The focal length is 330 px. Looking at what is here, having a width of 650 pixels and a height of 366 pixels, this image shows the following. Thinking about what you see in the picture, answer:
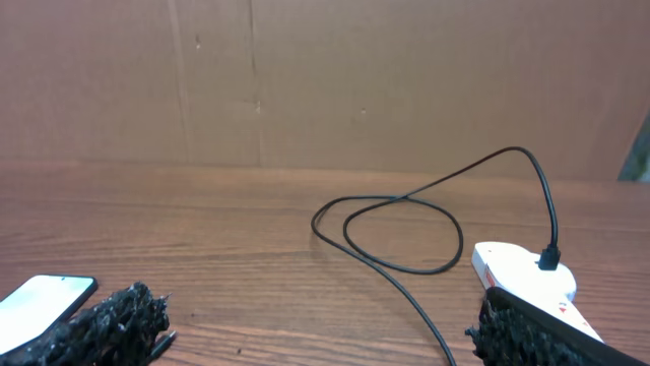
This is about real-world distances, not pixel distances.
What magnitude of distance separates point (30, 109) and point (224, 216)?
0.497 metres

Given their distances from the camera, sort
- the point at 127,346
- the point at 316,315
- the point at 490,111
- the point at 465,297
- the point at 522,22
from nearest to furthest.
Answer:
1. the point at 127,346
2. the point at 316,315
3. the point at 465,297
4. the point at 522,22
5. the point at 490,111

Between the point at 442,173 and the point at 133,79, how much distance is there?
59.6cm

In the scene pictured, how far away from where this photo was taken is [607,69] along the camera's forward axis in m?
0.518

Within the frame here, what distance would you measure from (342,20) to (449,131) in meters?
0.263

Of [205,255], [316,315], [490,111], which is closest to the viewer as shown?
[316,315]

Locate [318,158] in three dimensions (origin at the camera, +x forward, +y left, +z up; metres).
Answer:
(0.631, 0.007, 0.045)

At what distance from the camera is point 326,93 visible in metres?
0.577

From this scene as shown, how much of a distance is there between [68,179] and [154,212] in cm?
24.2

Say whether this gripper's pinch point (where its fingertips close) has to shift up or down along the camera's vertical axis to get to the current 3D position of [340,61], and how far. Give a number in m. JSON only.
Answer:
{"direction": "up", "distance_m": 0.236}

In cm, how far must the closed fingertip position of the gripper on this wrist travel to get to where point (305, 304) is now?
25.5

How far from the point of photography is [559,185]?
0.577m

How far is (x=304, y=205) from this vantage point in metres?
0.511

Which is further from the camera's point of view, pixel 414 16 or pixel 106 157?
pixel 106 157

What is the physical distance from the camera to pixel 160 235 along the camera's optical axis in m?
0.439

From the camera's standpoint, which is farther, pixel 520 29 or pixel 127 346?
pixel 520 29

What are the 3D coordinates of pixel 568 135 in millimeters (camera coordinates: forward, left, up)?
(569, -429, 80)

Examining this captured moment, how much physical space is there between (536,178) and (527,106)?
139 mm

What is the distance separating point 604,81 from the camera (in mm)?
526

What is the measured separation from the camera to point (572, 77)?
0.528 metres

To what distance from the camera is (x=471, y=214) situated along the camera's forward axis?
490mm

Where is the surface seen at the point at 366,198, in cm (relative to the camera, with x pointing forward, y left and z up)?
(53.1, -7.1, -2.7)

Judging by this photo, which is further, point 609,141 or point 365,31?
point 609,141

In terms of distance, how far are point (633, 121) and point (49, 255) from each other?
88.9 cm

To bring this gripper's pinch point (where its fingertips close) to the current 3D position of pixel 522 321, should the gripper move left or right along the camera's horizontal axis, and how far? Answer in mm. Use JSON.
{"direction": "right", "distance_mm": 46}

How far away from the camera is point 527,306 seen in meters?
0.078

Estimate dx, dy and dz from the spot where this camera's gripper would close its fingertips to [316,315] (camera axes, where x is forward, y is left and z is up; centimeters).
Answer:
(22.6, 0.5, -9.6)
